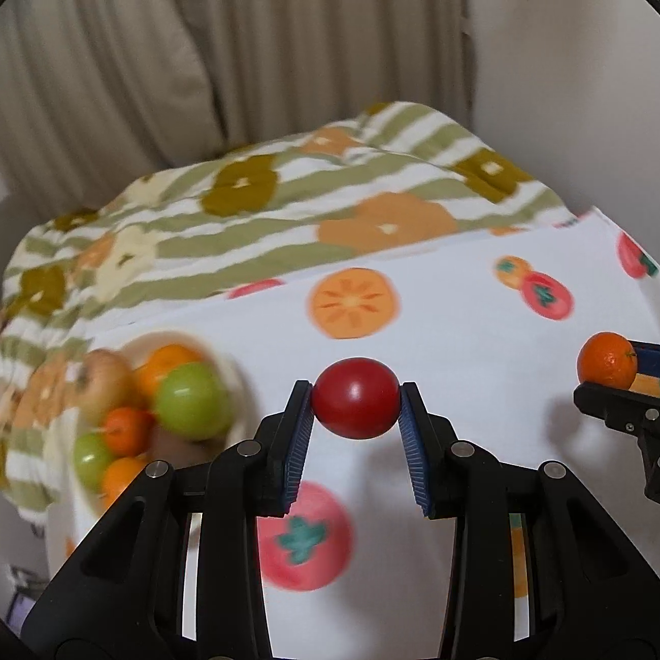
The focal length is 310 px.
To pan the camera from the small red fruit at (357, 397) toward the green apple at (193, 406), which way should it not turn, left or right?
right
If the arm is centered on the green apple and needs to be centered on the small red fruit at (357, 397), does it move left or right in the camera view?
right
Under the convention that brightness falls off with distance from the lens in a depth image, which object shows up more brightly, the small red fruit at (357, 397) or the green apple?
the small red fruit
